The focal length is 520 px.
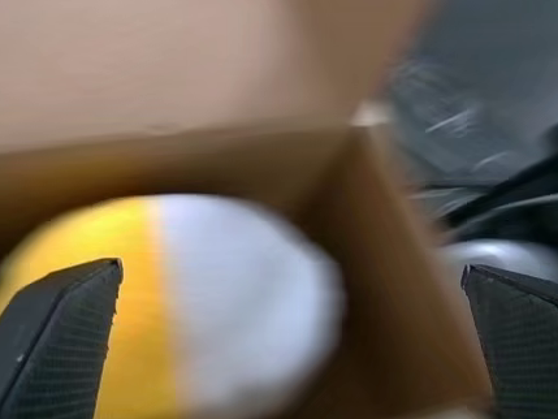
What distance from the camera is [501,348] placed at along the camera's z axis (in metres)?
0.089

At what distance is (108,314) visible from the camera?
9.2cm

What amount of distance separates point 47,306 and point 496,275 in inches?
2.98

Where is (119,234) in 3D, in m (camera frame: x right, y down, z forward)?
(-0.052, 0.008, 0.162)

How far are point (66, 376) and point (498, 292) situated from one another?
72 mm

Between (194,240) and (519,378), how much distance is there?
0.112 metres

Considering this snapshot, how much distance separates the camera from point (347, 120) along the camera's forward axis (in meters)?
0.195

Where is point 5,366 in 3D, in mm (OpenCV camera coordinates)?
(-33, 19, 59)

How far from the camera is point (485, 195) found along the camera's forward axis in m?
0.484

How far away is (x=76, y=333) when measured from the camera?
0.074 metres

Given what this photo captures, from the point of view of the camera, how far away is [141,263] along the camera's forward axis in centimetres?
16.0

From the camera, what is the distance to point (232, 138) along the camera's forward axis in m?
0.177

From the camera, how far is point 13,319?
0.225 feet

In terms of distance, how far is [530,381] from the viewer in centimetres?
7.9

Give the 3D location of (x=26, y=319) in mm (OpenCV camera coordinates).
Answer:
(-35, 15, 68)
